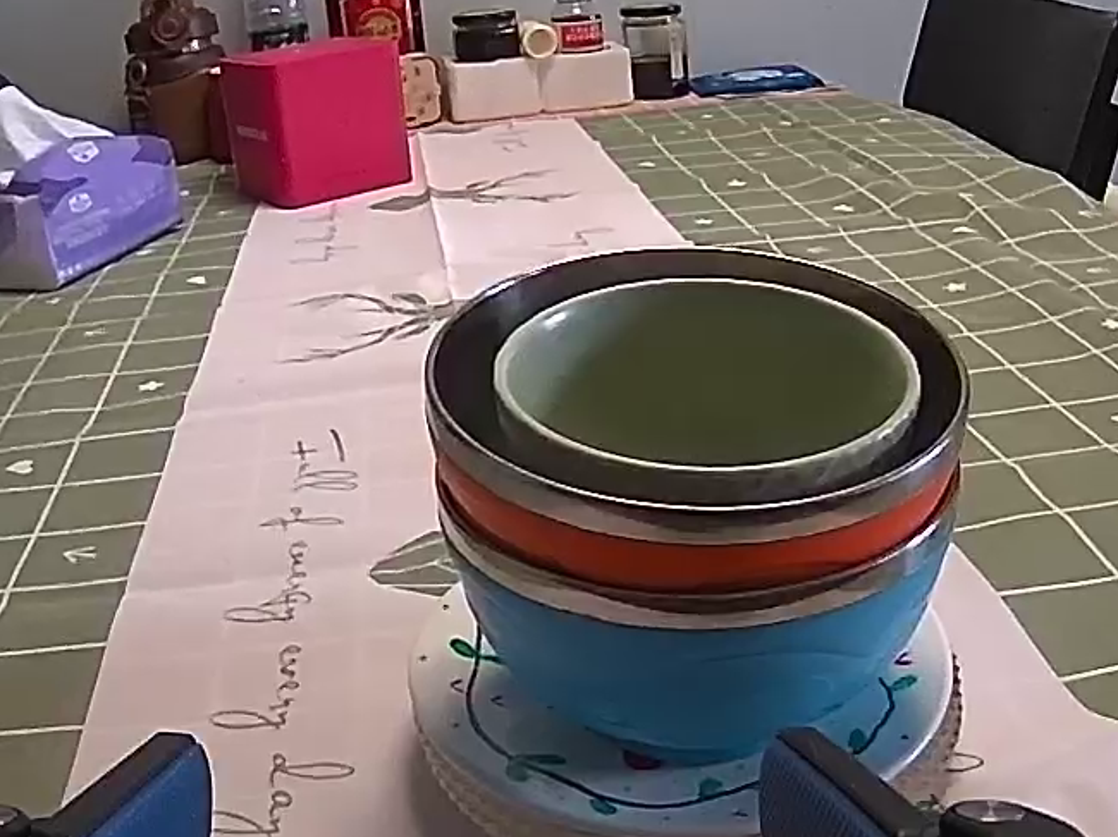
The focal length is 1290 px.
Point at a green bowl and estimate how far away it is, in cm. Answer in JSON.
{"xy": [704, 378], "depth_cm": 32.0}
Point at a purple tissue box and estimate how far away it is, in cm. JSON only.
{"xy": [67, 224], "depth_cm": 86.1}
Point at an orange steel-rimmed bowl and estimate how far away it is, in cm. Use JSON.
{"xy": [695, 533], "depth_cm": 26.2}
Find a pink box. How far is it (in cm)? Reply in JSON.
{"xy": [317, 121], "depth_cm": 98.4}
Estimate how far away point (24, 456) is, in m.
0.592
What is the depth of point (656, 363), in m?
0.323
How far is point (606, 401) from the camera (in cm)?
31.4
